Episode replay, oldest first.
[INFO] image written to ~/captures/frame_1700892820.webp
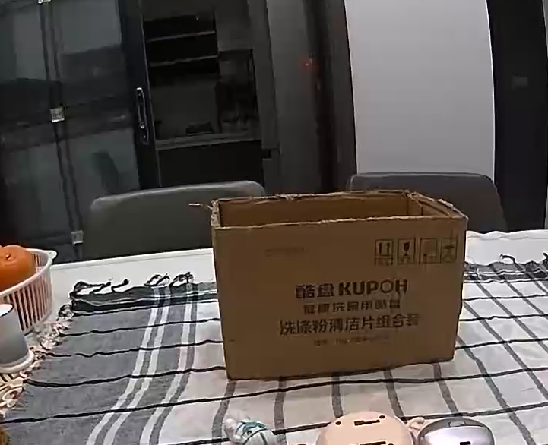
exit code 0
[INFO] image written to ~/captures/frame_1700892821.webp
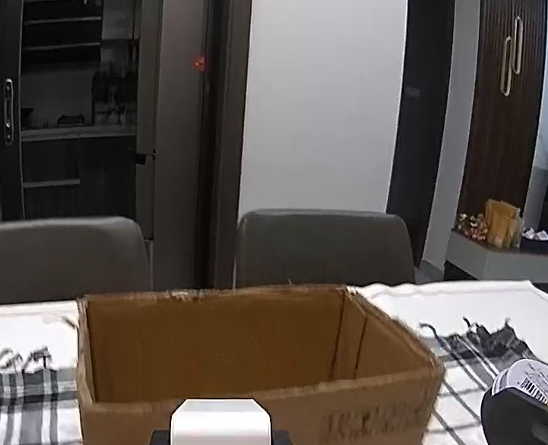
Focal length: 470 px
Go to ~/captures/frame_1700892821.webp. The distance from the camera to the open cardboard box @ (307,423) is 10 inches.
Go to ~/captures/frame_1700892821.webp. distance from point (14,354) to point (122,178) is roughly 115 inches
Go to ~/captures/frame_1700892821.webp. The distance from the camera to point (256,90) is 59 inches.
